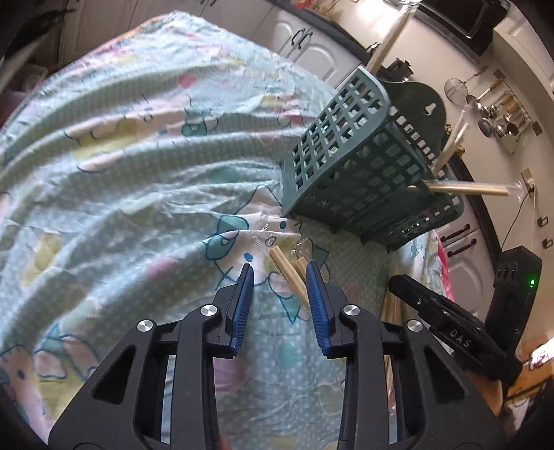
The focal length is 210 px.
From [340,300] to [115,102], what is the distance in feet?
0.725

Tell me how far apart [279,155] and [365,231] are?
12.1 centimetres

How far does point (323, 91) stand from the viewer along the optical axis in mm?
415

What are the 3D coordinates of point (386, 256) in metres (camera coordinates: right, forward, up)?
(0.137, 0.239, -0.044)

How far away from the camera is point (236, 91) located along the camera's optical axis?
0.227 m

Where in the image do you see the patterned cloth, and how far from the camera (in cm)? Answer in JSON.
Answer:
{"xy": [114, 163], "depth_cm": 10.8}

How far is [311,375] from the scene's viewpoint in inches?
4.65

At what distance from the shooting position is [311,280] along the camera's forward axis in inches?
4.15

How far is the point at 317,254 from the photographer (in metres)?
0.174

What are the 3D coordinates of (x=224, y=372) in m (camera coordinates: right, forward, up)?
(-0.029, 0.094, -0.084)

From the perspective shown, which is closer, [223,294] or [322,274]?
[223,294]

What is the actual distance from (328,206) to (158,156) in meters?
0.138

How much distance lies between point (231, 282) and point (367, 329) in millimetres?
84

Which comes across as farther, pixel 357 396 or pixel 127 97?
pixel 127 97

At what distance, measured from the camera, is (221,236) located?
0.426 ft

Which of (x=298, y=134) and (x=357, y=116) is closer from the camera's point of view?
(x=357, y=116)

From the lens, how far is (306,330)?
0.135m

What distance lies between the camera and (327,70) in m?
0.783
